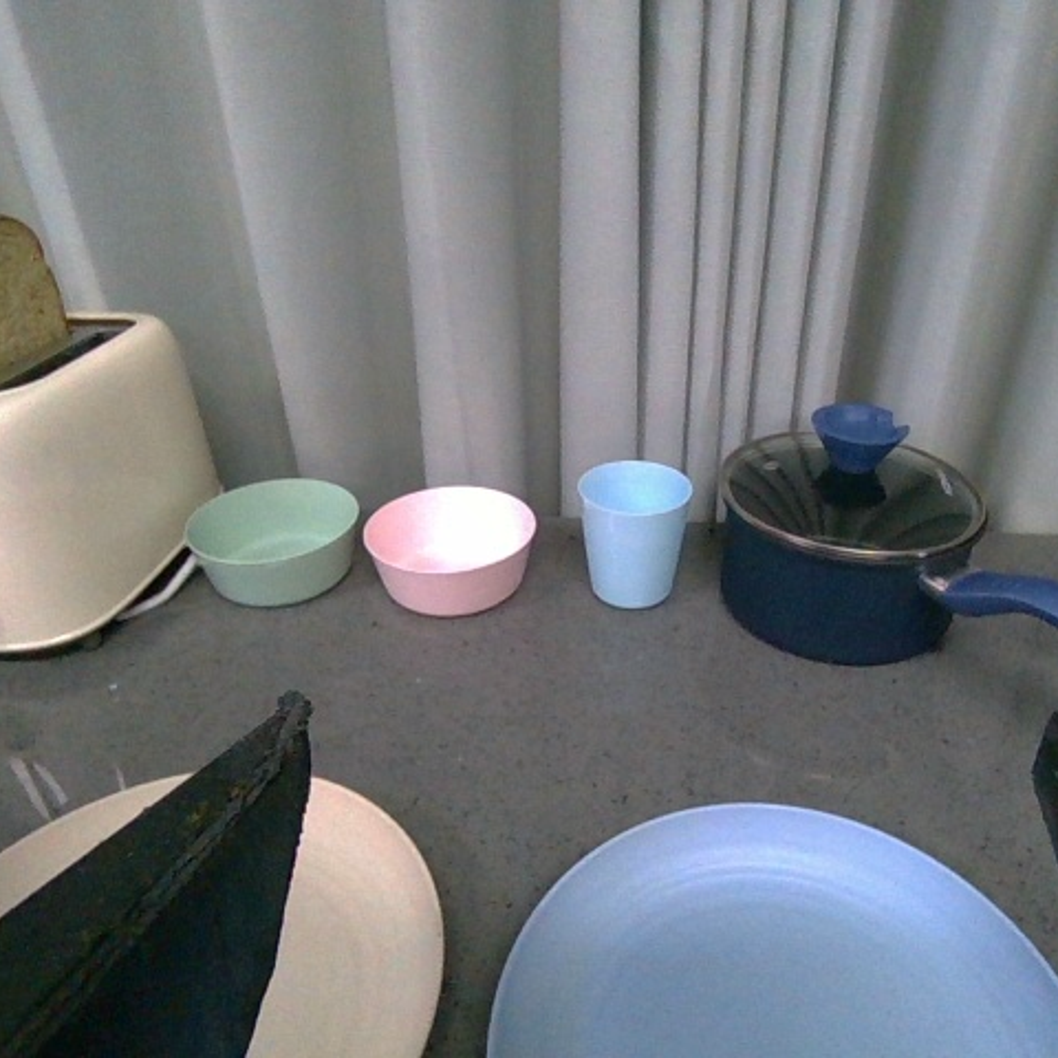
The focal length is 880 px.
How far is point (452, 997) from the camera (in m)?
0.361
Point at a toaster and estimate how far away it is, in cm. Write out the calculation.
Location: (47, 490)
Endpoints: (7, 382), (86, 636)
Apparent size = √((86 − 7)² + (636 − 382)²) = 266 px
Actual size ≈ 15.8 cm
Depth = focal length × actual size / apparent size = 880 × 15.8 / 266 = 52.3 cm
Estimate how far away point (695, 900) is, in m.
0.392
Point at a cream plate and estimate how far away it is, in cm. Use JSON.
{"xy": [355, 986], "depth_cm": 35.1}
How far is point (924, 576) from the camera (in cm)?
51.7
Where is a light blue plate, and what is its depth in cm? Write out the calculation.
Location: (772, 931)
Endpoints: (523, 931), (1019, 931)
Apparent size = 1019 − 523 = 496 px
Actual size ≈ 20.5 cm
Depth = focal length × actual size / apparent size = 880 × 20.5 / 496 = 36.4 cm
